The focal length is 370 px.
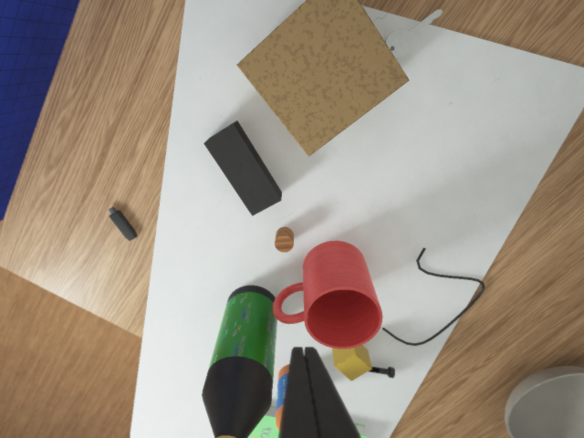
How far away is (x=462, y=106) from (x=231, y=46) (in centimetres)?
23.3

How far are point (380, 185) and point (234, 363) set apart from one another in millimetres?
238

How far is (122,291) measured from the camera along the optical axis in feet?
1.549

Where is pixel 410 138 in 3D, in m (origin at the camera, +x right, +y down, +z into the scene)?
(0.120, -0.083, 0.386)

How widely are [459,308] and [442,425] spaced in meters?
0.217

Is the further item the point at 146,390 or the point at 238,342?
the point at 146,390

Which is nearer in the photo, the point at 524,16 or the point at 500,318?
the point at 524,16

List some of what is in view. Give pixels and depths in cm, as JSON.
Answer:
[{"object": "cylinder", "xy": [284, 239], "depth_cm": 41.0}, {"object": "cube", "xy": [352, 361], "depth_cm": 46.7}, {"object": "bottle", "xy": [242, 364], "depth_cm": 34.5}, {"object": "block", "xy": [244, 168], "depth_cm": 37.4}, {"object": "mug", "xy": [335, 308], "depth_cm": 43.6}, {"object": "plug", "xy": [122, 224], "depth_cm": 42.3}]

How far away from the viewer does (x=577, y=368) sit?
1.554 feet

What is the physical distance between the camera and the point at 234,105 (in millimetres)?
373

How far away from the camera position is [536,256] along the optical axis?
0.443 m

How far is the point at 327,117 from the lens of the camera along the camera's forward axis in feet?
1.034

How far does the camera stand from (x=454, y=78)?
0.362m

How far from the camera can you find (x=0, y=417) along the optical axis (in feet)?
4.912

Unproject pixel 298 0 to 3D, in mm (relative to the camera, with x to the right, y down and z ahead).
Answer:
(5, -198, 335)

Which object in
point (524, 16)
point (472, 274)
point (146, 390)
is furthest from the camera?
point (146, 390)

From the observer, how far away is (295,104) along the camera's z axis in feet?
1.020

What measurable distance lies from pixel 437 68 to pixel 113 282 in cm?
44.7
